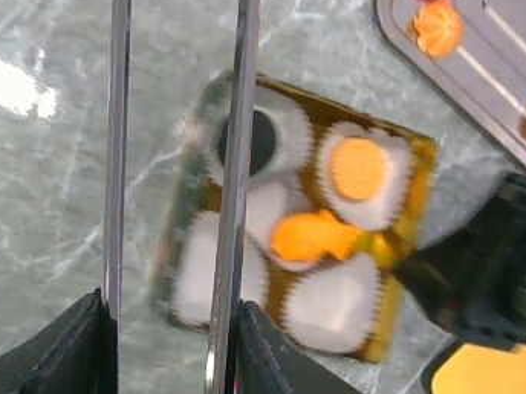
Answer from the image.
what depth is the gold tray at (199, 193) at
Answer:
about 42.9 cm
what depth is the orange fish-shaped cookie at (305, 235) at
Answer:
about 44.7 cm
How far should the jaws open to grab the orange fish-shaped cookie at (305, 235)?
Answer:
about 3.5 cm
